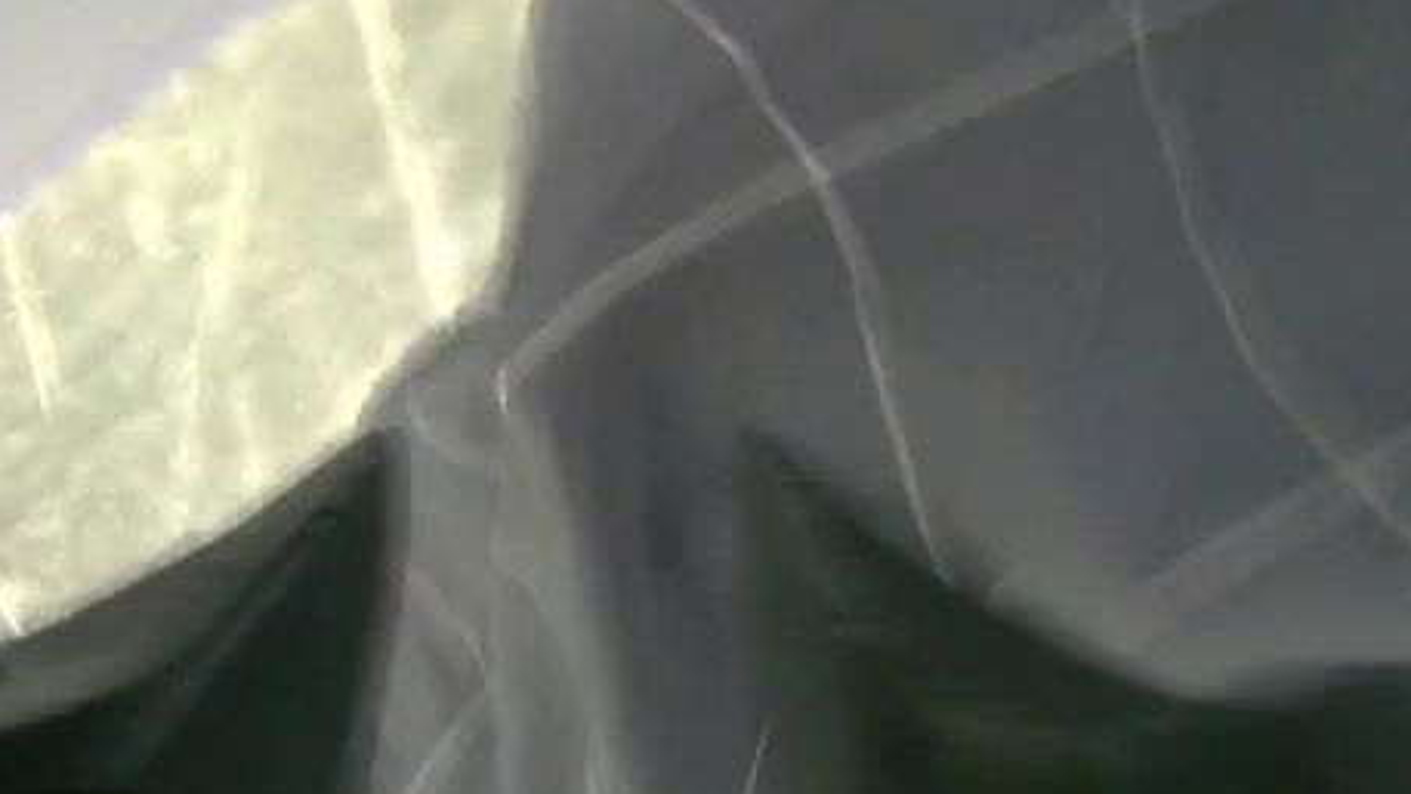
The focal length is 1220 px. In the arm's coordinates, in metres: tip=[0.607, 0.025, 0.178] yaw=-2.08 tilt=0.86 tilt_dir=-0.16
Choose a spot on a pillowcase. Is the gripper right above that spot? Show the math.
Pillowcase: at (1017, 38)
Where the gripper would land: (797, 349)
Offset right in the picture ≈ 0.043 m
Offset up in the picture ≈ 0.065 m
Picture right, in the arm's axes = (cos(yaw), sin(yaw)) = (cos(-2.08), sin(-2.08)) = (-0.487, -0.873)
Picture up, in the arm's axes = (-sin(yaw), cos(yaw)) = (0.873, -0.487)
Move = offset right × picture right + offset up × picture up = 0.043 × (-0.487, -0.873) + 0.065 × (0.873, -0.487) = (0.036, -0.069) m
Target = tip + move = (0.607, 0.025) + (0.036, -0.069) = (0.643, -0.044) m
Length of the move = √(0.036² + (-0.069)²) = 0.078 m
Lined up (within 0.02 m)? 0.078 ≥ 0.02, so no
